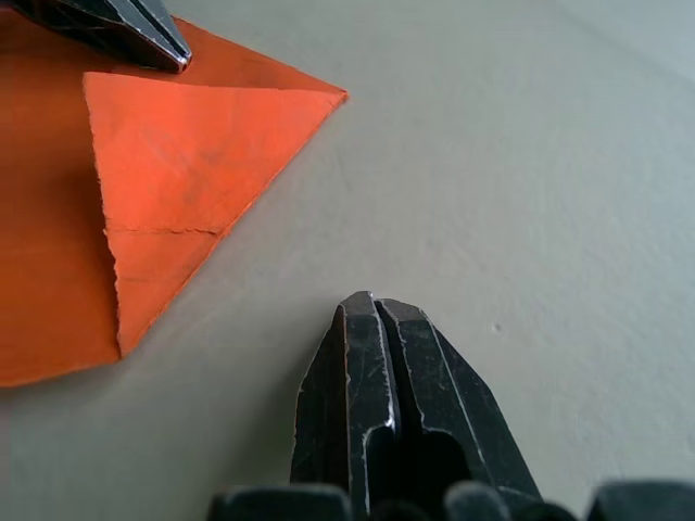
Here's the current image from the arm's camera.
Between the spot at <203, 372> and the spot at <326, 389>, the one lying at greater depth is the spot at <203, 372>.
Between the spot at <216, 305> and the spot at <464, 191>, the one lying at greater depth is the spot at <464, 191>.
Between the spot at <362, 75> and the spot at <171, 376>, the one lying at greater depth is the spot at <362, 75>.
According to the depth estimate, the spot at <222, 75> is 15cm from the camera.
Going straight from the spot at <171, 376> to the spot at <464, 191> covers 9cm.
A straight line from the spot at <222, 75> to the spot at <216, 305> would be 9cm long.
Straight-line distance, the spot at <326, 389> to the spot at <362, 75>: 12cm.
